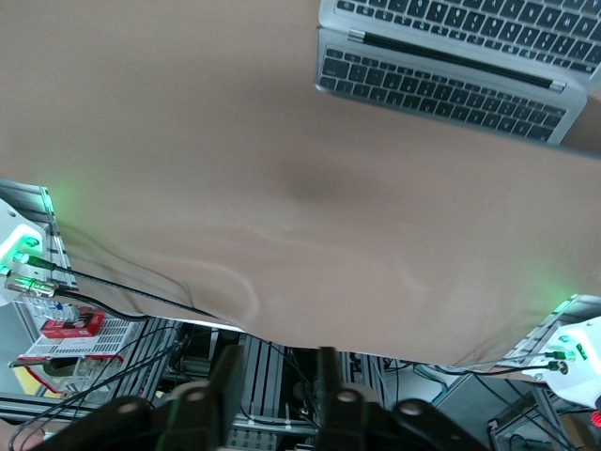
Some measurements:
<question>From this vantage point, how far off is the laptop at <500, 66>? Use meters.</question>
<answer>0.370 meters</answer>
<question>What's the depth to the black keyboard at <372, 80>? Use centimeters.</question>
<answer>38.5 centimeters</answer>
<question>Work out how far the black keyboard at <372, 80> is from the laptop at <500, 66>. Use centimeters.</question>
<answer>13.0 centimeters</answer>
